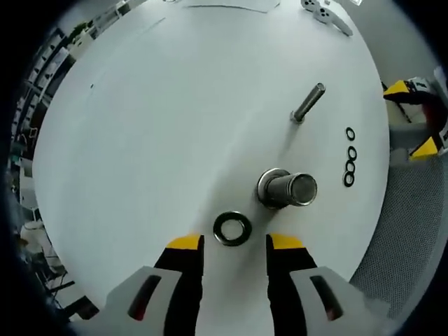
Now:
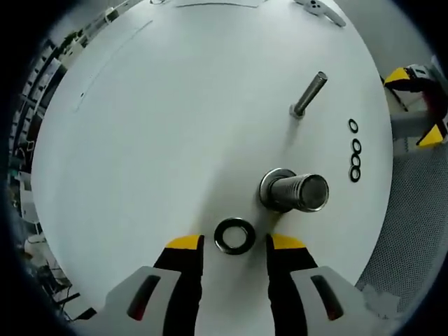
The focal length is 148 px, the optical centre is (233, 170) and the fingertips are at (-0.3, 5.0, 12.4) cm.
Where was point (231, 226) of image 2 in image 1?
[229, 219]
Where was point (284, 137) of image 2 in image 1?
[283, 141]
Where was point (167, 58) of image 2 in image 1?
[177, 58]
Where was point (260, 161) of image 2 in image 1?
[260, 161]
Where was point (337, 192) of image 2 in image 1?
[330, 194]
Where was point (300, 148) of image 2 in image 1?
[298, 152]
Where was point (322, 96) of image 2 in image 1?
[322, 104]
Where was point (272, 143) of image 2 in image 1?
[272, 145]
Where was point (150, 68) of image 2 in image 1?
[159, 67]
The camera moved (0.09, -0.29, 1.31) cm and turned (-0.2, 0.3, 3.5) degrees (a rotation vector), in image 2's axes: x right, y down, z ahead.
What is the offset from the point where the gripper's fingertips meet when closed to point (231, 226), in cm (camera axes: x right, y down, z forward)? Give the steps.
In image 1: (229, 219)
Lens distortion: small
Without the rotation = (229, 219) rotated by (0.2, -0.3, -3.5) degrees = (231, 219)
Parallax in y = 219 - 226 = -7 px, too small to triangulate
Depth ~ 12.6 cm
Right of the camera ~ -0.1 cm
Down from the camera ~ 5.1 cm
From the fingertips = (right, down, depth) - fingertips = (-0.1, 5.1, 12.6) - (-0.3, 5.0, 12.4) = (0.2, 0.1, 0.2) cm
Between the fingers? yes
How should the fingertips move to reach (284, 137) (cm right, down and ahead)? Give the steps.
In image 1: (283, 141)
Lens distortion: small
Without the rotation = (283, 141) rotated by (0.2, -0.3, -3.5) degrees = (280, 138)
Parallax in x = 280 - 284 = -4 px, too small to triangulate
Depth ~ 13.8 cm
Right of the camera ~ 5.1 cm
Down from the camera ~ -3.2 cm
From the fingertips = (right, down, depth) - fingertips = (5.1, -3.2, 13.8) - (-0.3, 5.0, 12.4) = (5.4, -8.2, 1.4) cm
Between the fingers? no
